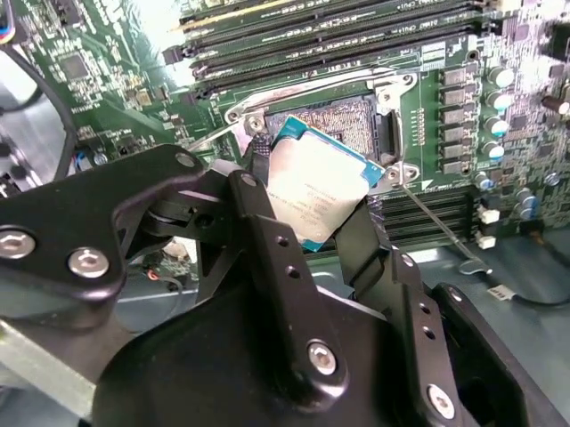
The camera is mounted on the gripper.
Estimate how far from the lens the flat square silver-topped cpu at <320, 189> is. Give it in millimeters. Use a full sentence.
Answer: From the viewpoint of this photo, the flat square silver-topped cpu at <320, 189> is 146 mm away.
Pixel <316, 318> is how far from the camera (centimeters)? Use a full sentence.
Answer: The distance between the lens and pixel <316, 318> is 6.9 cm.
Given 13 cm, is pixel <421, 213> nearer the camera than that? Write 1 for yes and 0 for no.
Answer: 0
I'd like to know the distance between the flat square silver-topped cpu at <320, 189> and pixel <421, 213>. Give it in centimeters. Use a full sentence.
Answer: A straight line from the flat square silver-topped cpu at <320, 189> to pixel <421, 213> would be 10.8 cm long.
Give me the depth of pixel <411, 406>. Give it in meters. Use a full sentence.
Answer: Measured from the camera, pixel <411, 406> is 0.064 m away.
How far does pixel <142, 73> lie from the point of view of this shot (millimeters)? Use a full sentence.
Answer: The distance from the camera to pixel <142, 73> is 184 mm.
